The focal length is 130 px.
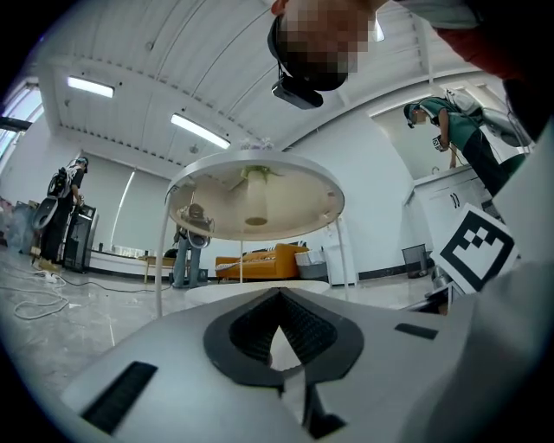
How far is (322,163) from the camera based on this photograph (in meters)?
2.035

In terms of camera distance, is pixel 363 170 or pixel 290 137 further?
pixel 290 137

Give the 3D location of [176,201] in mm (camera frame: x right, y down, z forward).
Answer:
(-248, -55, 271)

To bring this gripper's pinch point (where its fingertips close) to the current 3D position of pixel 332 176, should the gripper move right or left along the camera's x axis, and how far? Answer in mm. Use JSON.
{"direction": "right", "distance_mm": 113}

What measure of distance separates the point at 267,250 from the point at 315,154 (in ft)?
6.538

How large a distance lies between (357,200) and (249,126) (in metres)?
2.362

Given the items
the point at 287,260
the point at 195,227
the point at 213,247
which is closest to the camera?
the point at 195,227

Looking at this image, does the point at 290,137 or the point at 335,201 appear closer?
the point at 335,201

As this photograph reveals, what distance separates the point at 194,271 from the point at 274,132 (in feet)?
9.537

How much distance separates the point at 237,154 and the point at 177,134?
320.8cm

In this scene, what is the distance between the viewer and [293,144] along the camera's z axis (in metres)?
2.575

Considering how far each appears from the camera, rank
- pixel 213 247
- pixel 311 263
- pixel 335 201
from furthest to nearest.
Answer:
pixel 213 247, pixel 311 263, pixel 335 201

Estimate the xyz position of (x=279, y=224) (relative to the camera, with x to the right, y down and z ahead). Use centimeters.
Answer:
(0.8, 0.5, 55.9)

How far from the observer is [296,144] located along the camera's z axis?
250.6 cm

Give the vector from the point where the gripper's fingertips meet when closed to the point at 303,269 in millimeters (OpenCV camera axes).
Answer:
(268, 436, 1210)

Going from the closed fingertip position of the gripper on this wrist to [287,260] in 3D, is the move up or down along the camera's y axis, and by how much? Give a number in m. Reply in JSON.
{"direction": "down", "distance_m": 0.374}

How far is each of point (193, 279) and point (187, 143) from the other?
2.766 meters

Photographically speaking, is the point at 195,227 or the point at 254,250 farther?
the point at 254,250

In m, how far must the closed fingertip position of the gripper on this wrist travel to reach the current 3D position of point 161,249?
0.257

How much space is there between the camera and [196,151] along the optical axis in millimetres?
2173

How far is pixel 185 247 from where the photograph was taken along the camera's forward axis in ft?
5.026

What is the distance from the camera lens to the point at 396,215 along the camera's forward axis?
48.43 inches

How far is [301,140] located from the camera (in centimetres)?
243.6

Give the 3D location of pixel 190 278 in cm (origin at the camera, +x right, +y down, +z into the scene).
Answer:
(-122.6, 78.1, 157.6)

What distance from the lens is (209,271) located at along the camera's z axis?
2864 millimetres

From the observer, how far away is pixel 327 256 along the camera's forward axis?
1.403m

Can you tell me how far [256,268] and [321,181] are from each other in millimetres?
1556
